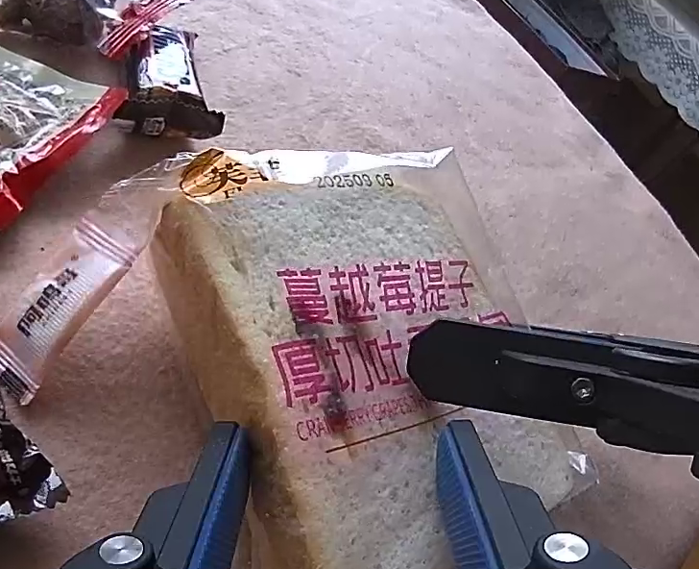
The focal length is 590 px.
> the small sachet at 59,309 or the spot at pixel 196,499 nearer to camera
the spot at pixel 196,499
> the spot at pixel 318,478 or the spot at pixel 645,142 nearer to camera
the spot at pixel 318,478
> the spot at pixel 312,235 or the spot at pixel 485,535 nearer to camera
the spot at pixel 485,535
